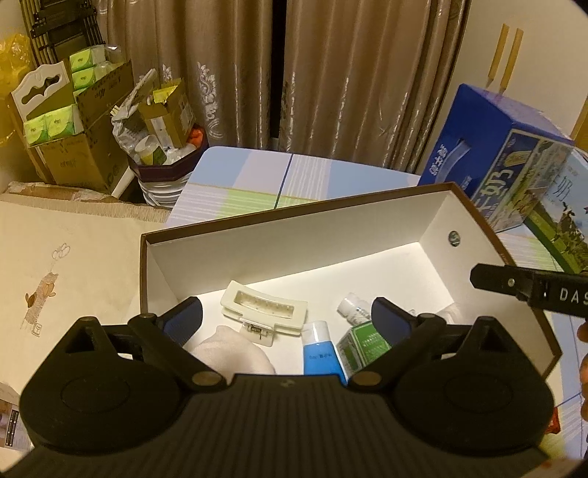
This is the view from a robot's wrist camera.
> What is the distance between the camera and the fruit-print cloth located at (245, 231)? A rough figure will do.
I can't find the fruit-print cloth in this picture.
> I want to know how far the white cap located at (316, 332) is from the camera. A rough figure will do.
26 cm
